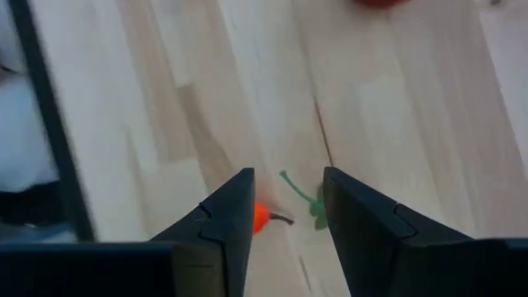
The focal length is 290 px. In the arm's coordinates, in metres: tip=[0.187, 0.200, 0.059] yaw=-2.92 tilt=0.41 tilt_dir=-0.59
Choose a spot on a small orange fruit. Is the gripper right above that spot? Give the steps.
Small orange fruit: at (264, 216)
Where the gripper would land: (317, 157)
Offset right in the image ≈ -0.029 m
Offset up in the image ≈ -0.035 m
Image right, in the arm's axes = (cos(yaw), sin(yaw)) = (cos(-2.92), sin(-2.92)) = (-0.976, -0.220)
Image up, in the arm's axes = (-sin(yaw), cos(yaw)) = (0.220, -0.976)
Move = offset right × image right + offset up × image up = -0.029 × (-0.976, -0.220) + (-0.035) × (0.220, -0.976) = (0.021, 0.041) m
Goal = tip + move = (0.187, 0.200) + (0.021, 0.041) = (0.208, 0.241) m
Distance to move = √(0.021² + 0.041²) = 0.046 m
Lined up (within 0.02 m)? 0.046 ≥ 0.02, so no
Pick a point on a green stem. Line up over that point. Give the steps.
Green stem: at (299, 192)
Where the gripper would land: (317, 157)
Offset right in the image ≈ -0.011 m
Offset up in the image ≈ -0.022 m
Image right, in the arm's axes = (cos(yaw), sin(yaw)) = (cos(-2.92), sin(-2.92)) = (-0.976, -0.220)
Image up, in the arm's axes = (-sin(yaw), cos(yaw)) = (0.220, -0.976)
Move = offset right × image right + offset up × image up = -0.011 × (-0.976, -0.220) + (-0.022) × (0.220, -0.976) = (0.006, 0.024) m
Goal = tip + move = (0.187, 0.200) + (0.006, 0.024) = (0.193, 0.224) m
Distance to move = √(0.006² + 0.024²) = 0.025 m
Lined up before moving (within 0.02 m)? 0.025 ≥ 0.02, so no
